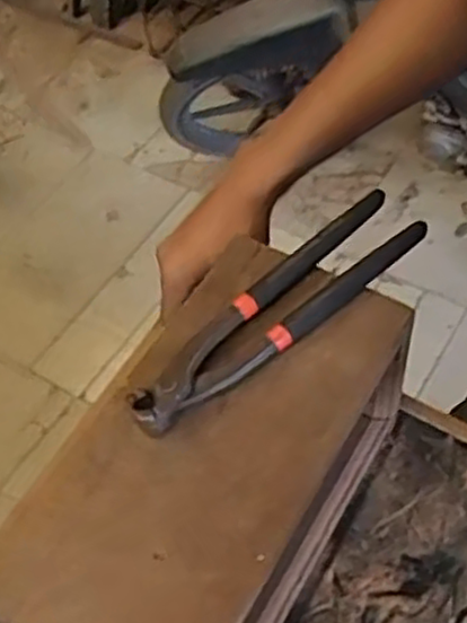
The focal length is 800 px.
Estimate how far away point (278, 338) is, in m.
0.484
